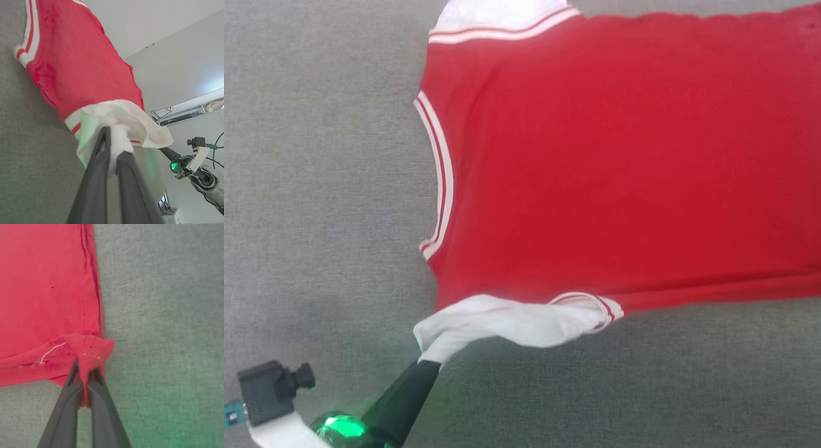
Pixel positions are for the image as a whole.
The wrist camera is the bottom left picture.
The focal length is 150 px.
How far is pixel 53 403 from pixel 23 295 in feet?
0.35

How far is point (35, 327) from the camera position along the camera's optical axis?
129mm

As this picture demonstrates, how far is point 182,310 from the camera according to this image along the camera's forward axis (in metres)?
0.11

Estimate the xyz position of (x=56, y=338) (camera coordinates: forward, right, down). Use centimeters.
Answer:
(11.7, -4.4, 0.2)

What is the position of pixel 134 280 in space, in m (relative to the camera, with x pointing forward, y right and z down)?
(0.128, 0.018, -0.044)

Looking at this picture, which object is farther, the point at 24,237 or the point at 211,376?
the point at 24,237

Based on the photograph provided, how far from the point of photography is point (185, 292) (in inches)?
4.54

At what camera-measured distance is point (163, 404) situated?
100mm

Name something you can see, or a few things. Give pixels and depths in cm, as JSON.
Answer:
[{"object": "garment", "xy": [7, 317], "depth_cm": 14.0}]

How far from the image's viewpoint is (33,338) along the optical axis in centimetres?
12.7

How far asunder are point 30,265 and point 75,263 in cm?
5.6

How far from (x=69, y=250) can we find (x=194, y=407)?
0.514 feet

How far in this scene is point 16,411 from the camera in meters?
0.12

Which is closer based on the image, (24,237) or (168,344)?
(168,344)

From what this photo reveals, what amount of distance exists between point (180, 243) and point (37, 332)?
138 mm

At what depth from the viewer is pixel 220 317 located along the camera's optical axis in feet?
0.34

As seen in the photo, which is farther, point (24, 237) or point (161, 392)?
point (24, 237)

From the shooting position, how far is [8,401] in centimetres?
12.2
